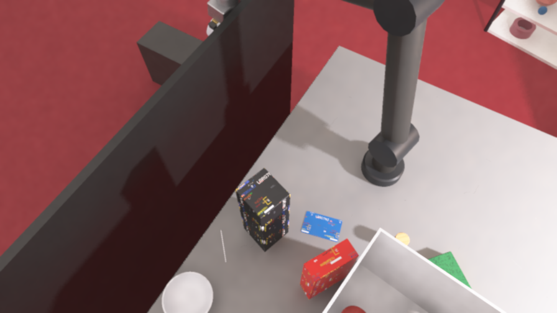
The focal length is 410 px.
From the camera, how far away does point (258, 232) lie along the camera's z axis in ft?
2.70

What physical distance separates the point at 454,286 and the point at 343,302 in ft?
0.82

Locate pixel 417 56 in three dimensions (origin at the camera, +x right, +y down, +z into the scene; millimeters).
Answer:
(233, -167, 679)

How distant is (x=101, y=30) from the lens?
2211mm

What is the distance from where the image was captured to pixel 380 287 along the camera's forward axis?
86.5cm

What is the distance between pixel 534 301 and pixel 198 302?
70.6 centimetres

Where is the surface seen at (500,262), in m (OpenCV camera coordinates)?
(0.489, 0.233, 0.892)

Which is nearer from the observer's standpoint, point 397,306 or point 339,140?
point 397,306

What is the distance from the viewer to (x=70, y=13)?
2277 mm

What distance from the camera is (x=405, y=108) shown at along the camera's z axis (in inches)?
30.31

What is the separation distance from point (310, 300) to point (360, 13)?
183.5 cm

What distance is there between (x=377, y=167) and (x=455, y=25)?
5.386ft

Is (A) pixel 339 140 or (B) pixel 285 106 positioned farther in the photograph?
(B) pixel 285 106

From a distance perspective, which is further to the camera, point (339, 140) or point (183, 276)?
point (339, 140)

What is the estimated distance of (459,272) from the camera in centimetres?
85.3

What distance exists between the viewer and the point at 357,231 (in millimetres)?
928

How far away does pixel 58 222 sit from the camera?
0.72 metres

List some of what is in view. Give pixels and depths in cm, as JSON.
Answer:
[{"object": "bowl", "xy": [188, 294], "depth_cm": 85.8}, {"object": "box", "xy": [264, 208], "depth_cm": 72.8}, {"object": "card", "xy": [321, 226], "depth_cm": 93.4}]
